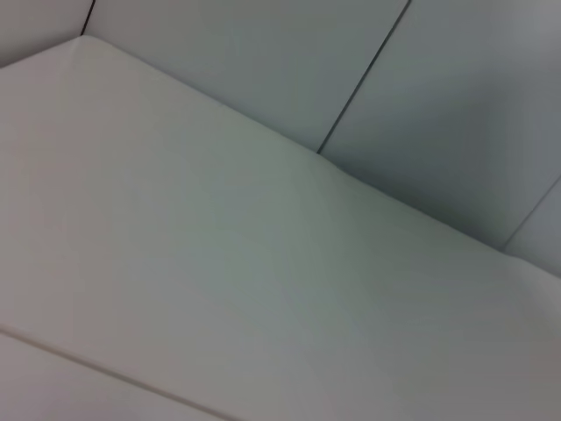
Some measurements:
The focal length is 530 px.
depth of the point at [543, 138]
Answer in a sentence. The z-distance from the camera to the point at [543, 138] is 0.857 metres.
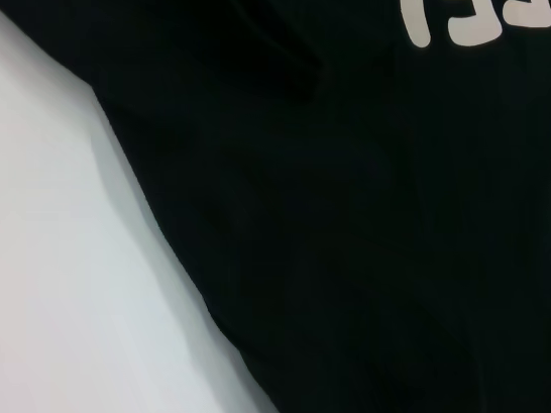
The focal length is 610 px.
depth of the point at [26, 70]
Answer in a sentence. The z-distance from the camera to the point at [26, 70] is 0.188 metres.
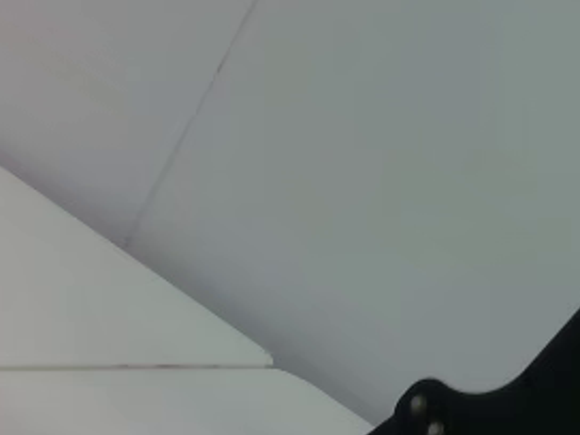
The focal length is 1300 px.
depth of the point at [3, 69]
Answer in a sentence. The z-distance from the camera to the point at [3, 69] is 1.110 metres.
